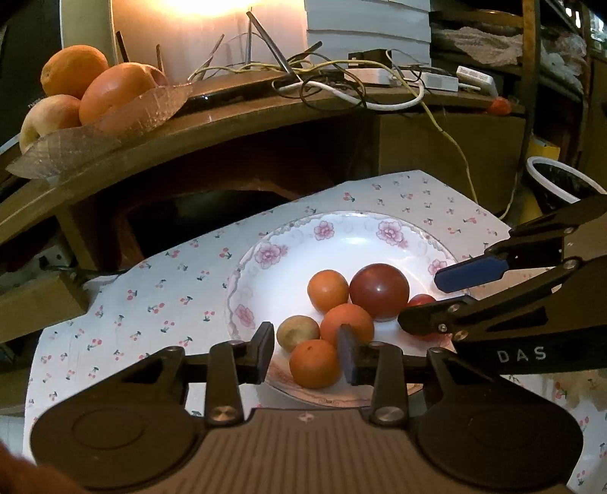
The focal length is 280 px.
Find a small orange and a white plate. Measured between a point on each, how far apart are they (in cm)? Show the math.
Small orange: at (313, 362), depth ≈ 15.1 cm
White plate: at (268, 284), depth ≈ 23.0 cm
Difference in the image plane ≈ 5.1 cm
Depth difference = 23.0 − 15.1 = 7.9 cm
Total distance = √(difference in the image plane² + depth difference²) = √(5.1² + 7.9²) = 9.4 cm
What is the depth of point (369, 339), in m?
0.170
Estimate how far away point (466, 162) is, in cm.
39.7
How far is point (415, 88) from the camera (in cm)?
35.5
